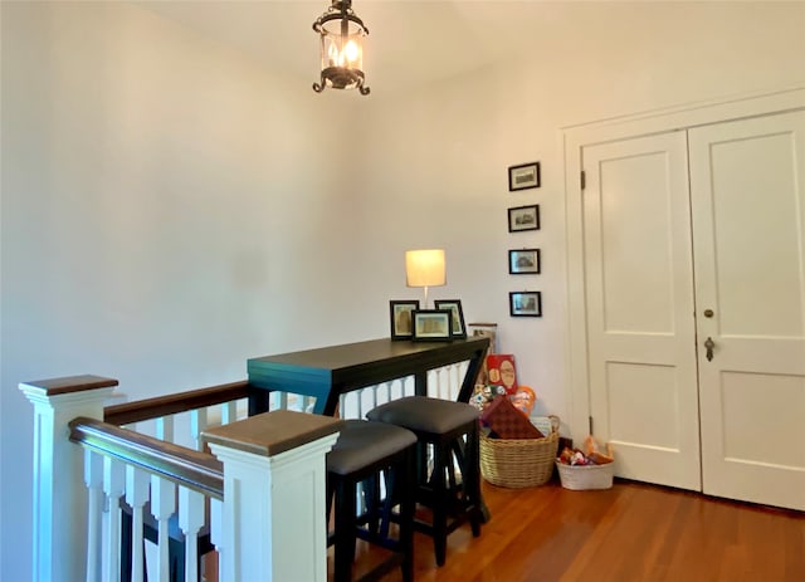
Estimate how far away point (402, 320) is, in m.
2.496
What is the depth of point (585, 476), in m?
2.930
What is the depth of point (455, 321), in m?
2.510
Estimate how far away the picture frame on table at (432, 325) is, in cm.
242.6
